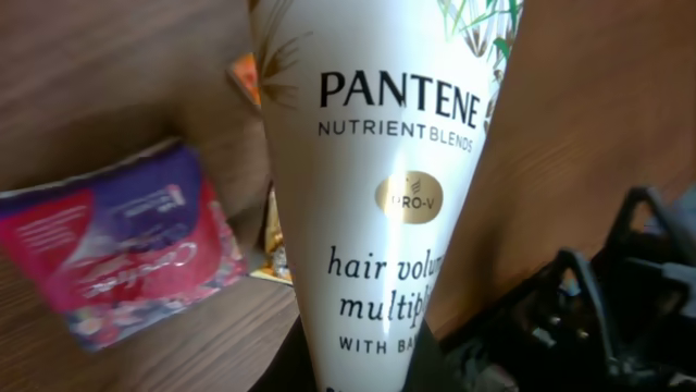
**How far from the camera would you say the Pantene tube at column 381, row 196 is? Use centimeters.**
5.8 cm.

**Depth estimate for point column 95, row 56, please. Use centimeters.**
26.1 cm.

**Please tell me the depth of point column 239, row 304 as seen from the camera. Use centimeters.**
35.5 cm.

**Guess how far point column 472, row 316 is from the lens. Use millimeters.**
511 mm.

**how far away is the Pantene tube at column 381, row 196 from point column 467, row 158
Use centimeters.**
1.7 cm.

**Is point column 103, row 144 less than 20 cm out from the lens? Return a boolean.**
False

